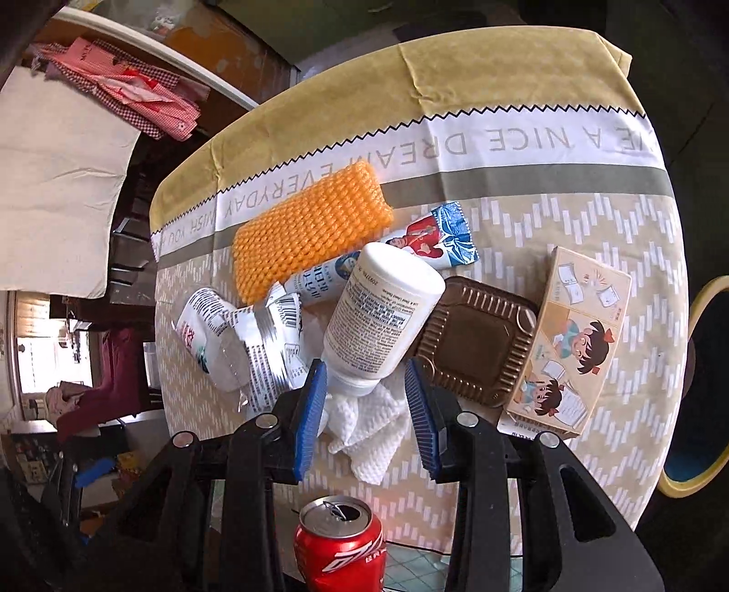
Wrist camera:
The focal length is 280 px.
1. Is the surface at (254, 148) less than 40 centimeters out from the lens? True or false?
true
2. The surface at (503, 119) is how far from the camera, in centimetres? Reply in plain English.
The camera is 15.3 centimeters from the surface at (503, 119).
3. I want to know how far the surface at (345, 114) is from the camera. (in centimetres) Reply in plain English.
That's 20.4 centimeters.
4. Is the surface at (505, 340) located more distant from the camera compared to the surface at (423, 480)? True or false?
false
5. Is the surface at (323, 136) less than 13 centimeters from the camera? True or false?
false
